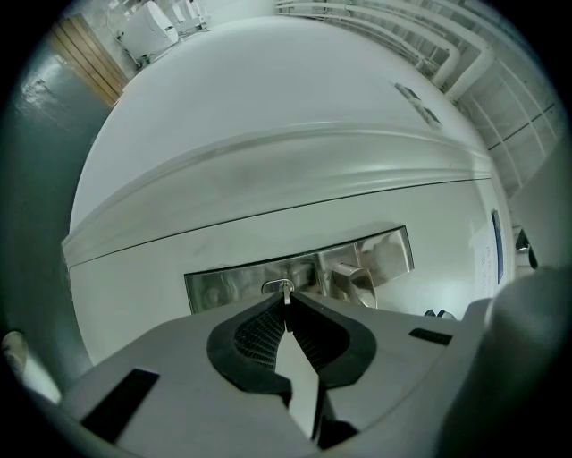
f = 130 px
| the steel lock plate at pixel (224, 288) camera depth (centimeters) | 14.4 |
| camera-to-spot at (209, 302) distance (centimeters) | 14.2 |
| distance between the steel lock plate at pixel (224, 288) and the spot at (268, 333) (centimeters) | 8.7 |
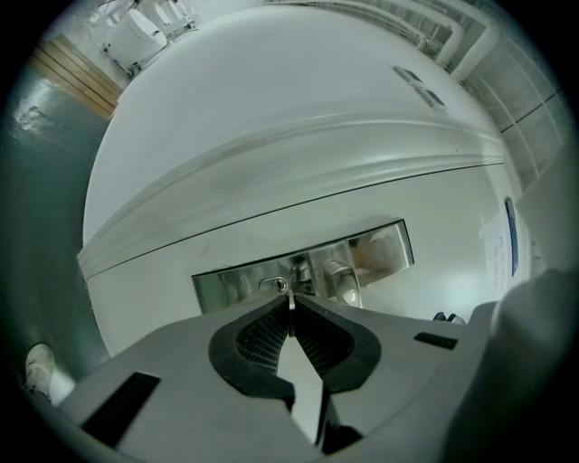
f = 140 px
| the shiny rectangular steel lock plate at pixel (380, 254) camera depth (centimeters) | 15.6 |
| camera-to-oval keyhole at pixel (275, 285) distance (centimeters) | 15.9 |
| distance between the shiny rectangular steel lock plate at pixel (380, 254) and the spot at (205, 294) (centimeters) | 24.3 |
